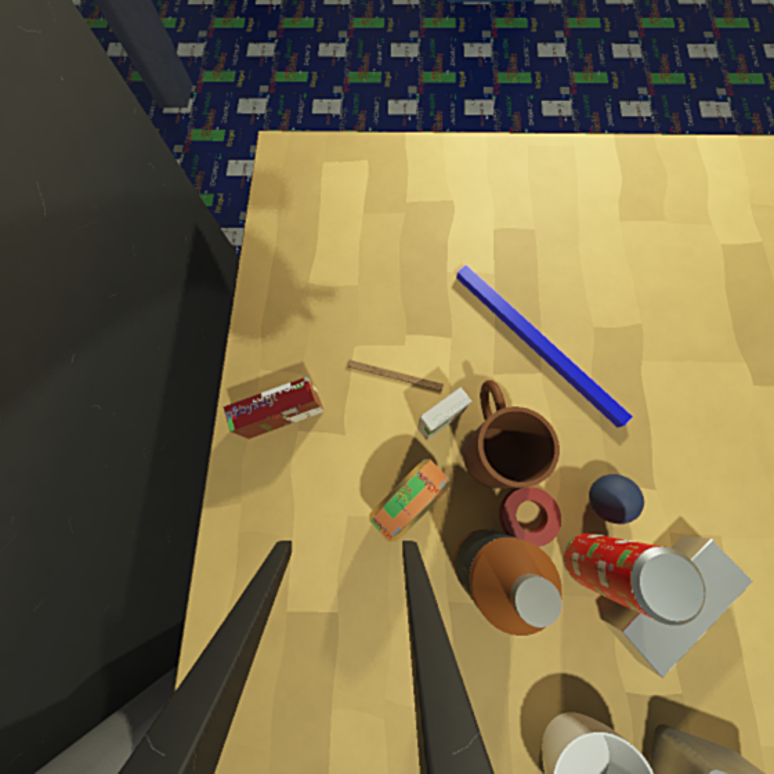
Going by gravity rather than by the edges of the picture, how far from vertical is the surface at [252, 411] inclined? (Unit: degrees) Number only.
90
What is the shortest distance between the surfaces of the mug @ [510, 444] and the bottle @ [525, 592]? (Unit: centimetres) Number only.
4
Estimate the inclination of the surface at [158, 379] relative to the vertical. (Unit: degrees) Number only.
0
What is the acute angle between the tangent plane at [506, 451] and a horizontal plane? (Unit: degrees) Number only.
0
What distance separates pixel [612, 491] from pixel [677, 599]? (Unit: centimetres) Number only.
12
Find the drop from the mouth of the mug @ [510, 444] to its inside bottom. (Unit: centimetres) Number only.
9
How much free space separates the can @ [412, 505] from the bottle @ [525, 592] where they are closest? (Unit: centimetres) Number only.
5
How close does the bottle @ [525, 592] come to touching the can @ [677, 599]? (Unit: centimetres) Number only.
5
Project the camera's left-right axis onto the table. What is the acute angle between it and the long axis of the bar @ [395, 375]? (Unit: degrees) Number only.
15
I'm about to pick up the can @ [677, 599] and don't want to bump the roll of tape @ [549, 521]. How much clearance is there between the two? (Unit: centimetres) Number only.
2
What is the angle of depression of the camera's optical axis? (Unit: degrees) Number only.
75
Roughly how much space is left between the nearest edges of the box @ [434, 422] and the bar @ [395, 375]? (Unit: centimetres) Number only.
2
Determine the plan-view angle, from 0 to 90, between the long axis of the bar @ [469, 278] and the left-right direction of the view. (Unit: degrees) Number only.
48
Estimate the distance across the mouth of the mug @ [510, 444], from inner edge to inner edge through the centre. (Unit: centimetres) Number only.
6
